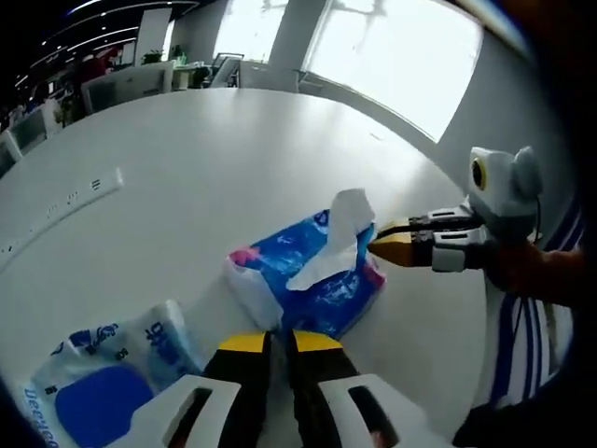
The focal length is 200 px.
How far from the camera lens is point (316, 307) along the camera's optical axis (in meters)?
0.125

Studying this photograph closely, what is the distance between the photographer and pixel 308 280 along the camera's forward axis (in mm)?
126

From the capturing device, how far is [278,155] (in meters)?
0.313

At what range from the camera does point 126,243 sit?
0.158 metres

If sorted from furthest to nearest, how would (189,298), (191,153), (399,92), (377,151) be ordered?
(399,92) → (377,151) → (191,153) → (189,298)

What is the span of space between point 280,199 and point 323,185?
0.080 metres

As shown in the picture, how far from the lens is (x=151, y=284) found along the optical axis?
0.144m

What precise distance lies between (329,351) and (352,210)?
0.368 feet

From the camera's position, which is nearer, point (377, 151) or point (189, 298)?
point (189, 298)

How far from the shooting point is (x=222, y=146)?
30.0cm

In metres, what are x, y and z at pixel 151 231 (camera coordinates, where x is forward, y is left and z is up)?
(0.175, 0.147, 0.005)

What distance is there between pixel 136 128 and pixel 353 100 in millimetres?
2077

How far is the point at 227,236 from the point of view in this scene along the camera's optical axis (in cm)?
19.5

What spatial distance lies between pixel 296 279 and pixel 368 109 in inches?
84.12

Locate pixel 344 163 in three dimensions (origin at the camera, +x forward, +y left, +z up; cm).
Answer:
(35.2, -10.7, 14.0)

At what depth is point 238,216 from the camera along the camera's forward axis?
0.214 m

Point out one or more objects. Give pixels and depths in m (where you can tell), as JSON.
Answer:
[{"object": "white power strip", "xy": [65, 201]}, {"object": "blue tissue pack", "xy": [312, 280], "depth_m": 0.127}, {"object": "white table", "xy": [205, 159], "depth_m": 0.268}, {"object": "white tissue", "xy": [343, 229]}]

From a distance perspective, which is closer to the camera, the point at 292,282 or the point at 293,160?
the point at 292,282
